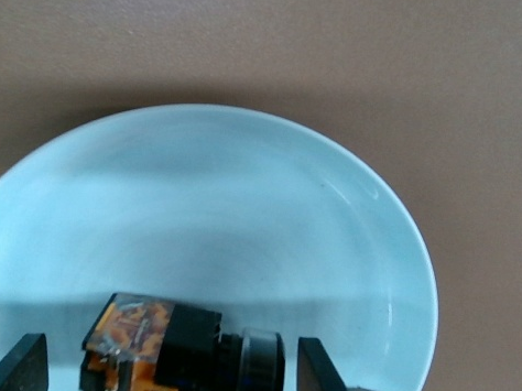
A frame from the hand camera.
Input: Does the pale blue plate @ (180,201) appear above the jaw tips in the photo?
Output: Yes.
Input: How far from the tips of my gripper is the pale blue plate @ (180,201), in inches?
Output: I estimate 2 inches.
